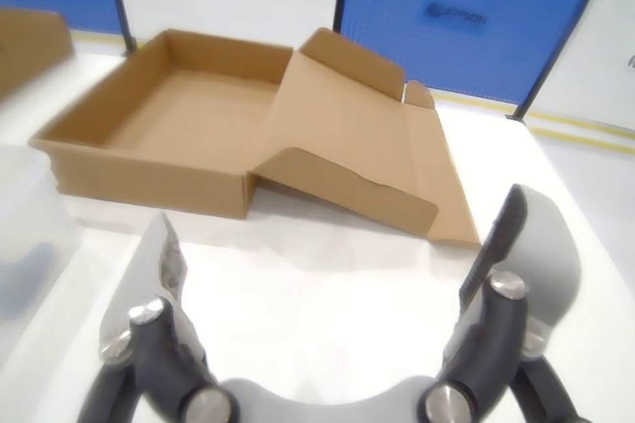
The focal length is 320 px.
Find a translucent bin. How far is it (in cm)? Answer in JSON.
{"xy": [0, 236], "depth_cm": 20.3}
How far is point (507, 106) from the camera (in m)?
2.473
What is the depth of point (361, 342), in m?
0.271
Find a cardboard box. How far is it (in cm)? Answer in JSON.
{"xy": [194, 117], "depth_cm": 45.6}
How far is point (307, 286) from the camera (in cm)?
30.0
